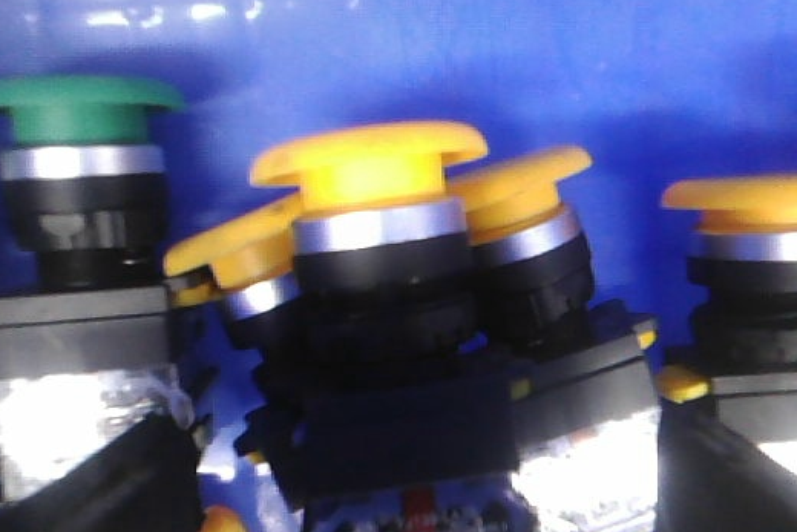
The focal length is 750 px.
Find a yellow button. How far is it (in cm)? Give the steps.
Pixel: (380, 164)
Edge pixels: (251, 179), (485, 154)
Span in pixels = sqrt((485 - 251)^2 + (179 - 154)^2) = 235 px
Physical span ≈ 3.8 cm
Depth = focal length * physical span / span in pixels = 750 * 3.8 / 235 = 12.1 cm
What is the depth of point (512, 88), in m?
0.16
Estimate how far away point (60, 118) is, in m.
0.13
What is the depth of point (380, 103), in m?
0.16
